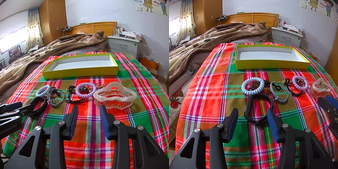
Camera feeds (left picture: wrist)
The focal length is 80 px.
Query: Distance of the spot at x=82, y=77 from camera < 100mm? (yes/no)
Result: no
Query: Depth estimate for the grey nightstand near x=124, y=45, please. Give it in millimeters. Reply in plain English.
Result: Roughly 780mm from the viewpoint.
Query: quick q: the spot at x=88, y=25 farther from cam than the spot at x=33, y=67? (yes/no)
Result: yes
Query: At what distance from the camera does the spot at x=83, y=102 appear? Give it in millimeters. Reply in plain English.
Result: Around 185mm.
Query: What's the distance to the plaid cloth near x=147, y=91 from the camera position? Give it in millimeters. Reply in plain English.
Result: 182mm, roughly.
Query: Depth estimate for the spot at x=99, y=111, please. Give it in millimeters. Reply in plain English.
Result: Around 161mm.
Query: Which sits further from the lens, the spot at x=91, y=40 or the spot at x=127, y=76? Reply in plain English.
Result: My answer is the spot at x=91, y=40.
